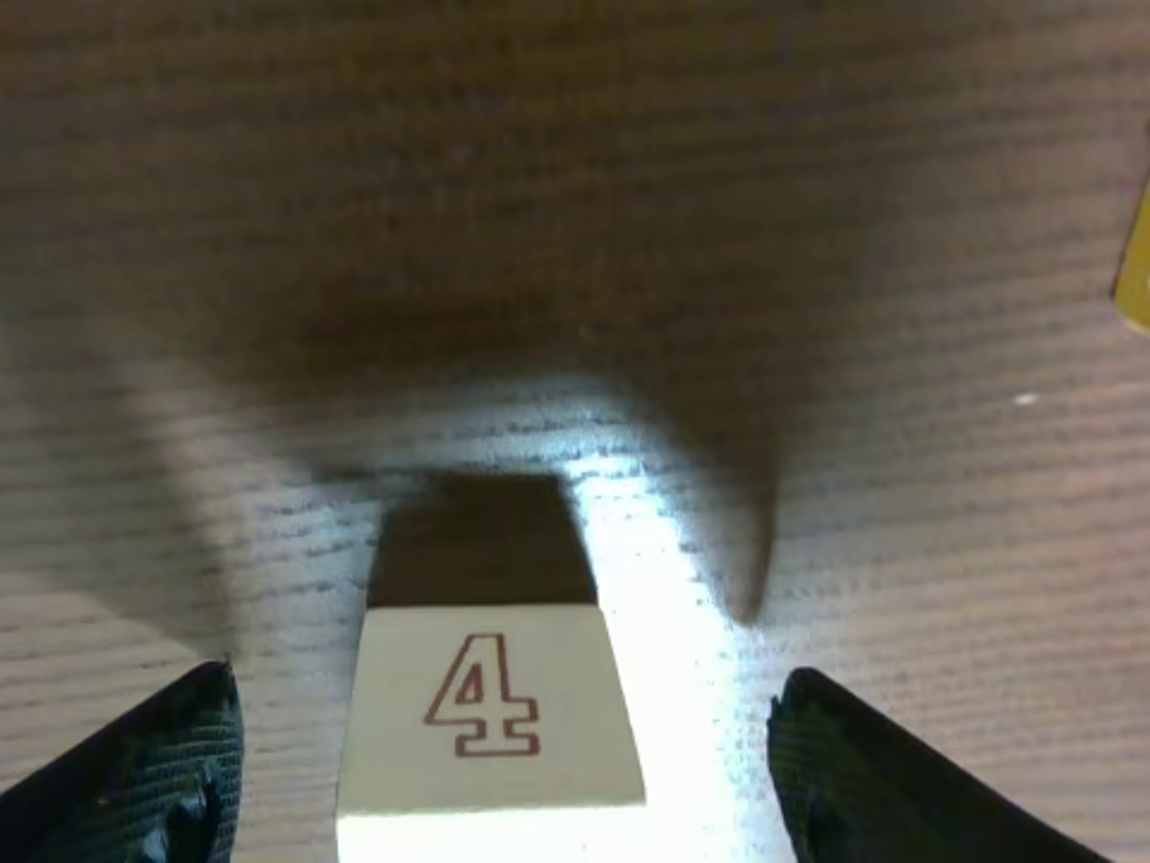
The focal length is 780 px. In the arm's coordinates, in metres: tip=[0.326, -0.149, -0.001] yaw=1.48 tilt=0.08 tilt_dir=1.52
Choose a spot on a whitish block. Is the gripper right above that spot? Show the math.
Whitish block: pixel (489, 775)
Where the gripper would land: (497, 653)
Offset right in the image ≈ -0.003 m
Offset up in the image ≈ 0.009 m (measured parallel to the ground, though from here the point appears below the landing spot)
Image right, in the arm's axes = (cos(yaw), sin(yaw)) = (cos(1.48), sin(1.48)) = (0.091, 0.996)
Image up, in the arm's axes = (-sin(yaw), cos(yaw)) = (-0.996, 0.091)
Move = offset right × image right + offset up × image up = -0.003 × (0.091, 0.996) + 0.009 × (-0.996, 0.091) = (-0.009, -0.002) m
Target = tip + move = (0.326, -0.149) + (-0.009, -0.002) = (0.317, -0.151) m
Length of the move = √((-0.009)² + (-0.002)²) = 0.009 m
Lined up (within 0.02 m)? 0.009 < 0.02, so yes
